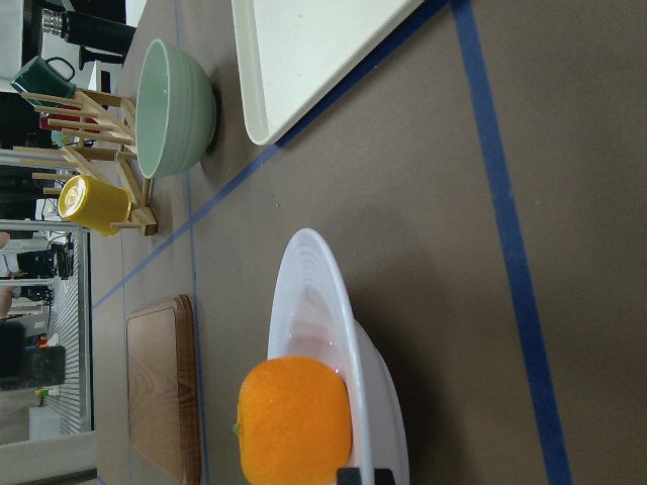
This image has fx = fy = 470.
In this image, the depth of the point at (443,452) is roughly 8.4 in.
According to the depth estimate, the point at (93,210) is 25.0 in from the camera.
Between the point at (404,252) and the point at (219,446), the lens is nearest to the point at (404,252).
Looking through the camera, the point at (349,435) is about 8.5 in away.
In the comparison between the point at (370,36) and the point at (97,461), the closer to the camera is the point at (370,36).
